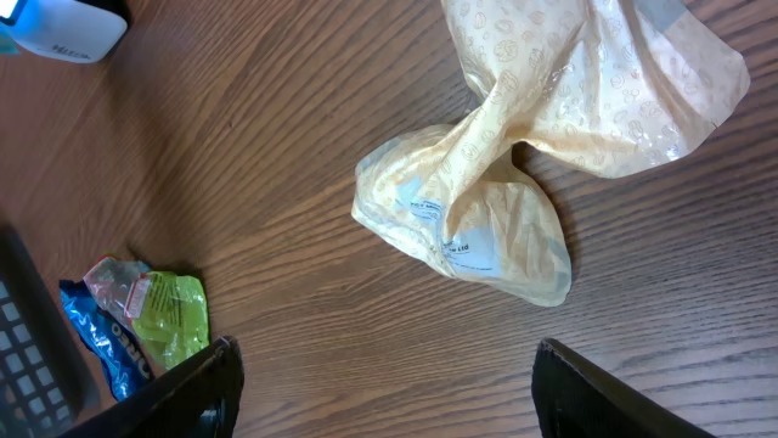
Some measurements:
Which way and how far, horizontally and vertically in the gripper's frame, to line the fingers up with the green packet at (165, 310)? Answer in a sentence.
Shift 23.4 centimeters left and 19.1 centimeters down.

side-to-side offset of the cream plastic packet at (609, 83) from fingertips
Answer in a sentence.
I'd say 9.0 centimeters right.

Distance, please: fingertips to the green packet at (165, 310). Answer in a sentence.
It measures 40.0 centimeters.

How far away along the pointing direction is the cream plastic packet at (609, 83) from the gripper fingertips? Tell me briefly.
Approximately 9.5 centimeters.

